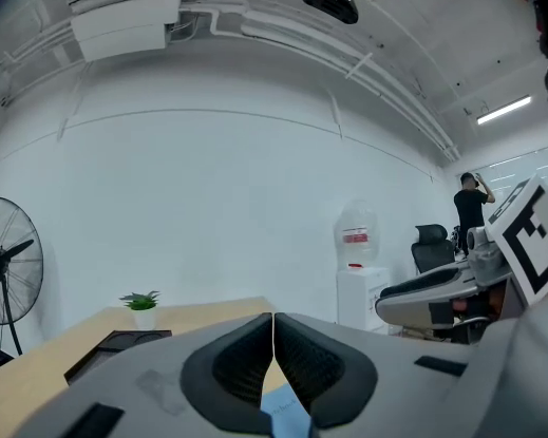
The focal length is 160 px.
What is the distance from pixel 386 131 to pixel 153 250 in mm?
2956

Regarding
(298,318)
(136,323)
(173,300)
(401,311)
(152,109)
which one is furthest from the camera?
(152,109)

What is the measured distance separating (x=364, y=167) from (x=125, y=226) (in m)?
2.042

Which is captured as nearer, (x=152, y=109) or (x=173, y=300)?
(x=173, y=300)

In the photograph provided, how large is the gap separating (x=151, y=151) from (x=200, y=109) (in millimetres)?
485

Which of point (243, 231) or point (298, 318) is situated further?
point (243, 231)

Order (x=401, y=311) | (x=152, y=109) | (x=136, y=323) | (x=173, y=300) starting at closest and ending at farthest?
(x=401, y=311) → (x=136, y=323) → (x=173, y=300) → (x=152, y=109)

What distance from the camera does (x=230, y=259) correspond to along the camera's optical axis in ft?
2.984

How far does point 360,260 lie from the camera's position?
40.15 inches

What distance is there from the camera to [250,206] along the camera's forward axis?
1.016 meters

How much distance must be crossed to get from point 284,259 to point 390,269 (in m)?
1.212

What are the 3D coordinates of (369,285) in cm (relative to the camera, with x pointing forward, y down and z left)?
(88.8, 41.6, -61.6)

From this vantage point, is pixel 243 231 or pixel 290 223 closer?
pixel 243 231

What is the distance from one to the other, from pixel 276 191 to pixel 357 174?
0.889 meters

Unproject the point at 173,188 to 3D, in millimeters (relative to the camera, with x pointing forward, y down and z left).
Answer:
(872, -197, 604)

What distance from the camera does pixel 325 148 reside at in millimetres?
1357

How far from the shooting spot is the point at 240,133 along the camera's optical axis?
1099 millimetres

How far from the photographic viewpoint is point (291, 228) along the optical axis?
1085 millimetres

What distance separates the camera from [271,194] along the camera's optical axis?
1082 millimetres

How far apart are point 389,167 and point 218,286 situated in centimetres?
220.1

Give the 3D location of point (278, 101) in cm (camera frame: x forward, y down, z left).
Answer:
(129.9, -106.6, -4.2)

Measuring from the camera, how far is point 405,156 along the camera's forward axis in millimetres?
1991

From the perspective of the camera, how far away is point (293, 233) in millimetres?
1081
